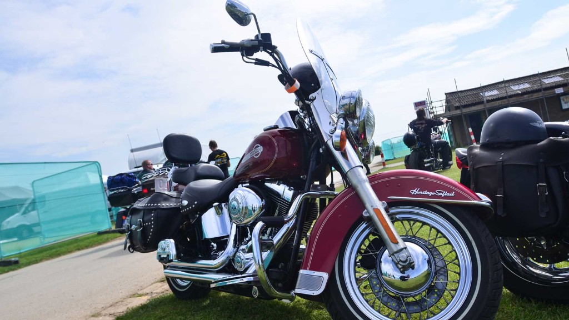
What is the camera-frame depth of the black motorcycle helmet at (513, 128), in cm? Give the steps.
Edge pixels: (481, 131), (545, 127)
True span across the view ~ 36.7 cm
Span in pixels = sqrt((545 - 481)**2 + (131 - 127)**2) = 64 px
Focal length ~ 420 px
Distance from the camera = focal length * true span / span in pixels = 420 * 36.7 / 64 = 240.8 cm
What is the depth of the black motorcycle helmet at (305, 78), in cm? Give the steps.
Edge pixels: (297, 64), (315, 92)
True span across the view ~ 20.4 cm
Span in pixels = sqrt((315 - 297)**2 + (92 - 64)**2) = 33 px
Distance from the camera = focal length * true span / span in pixels = 420 * 20.4 / 33 = 259.6 cm
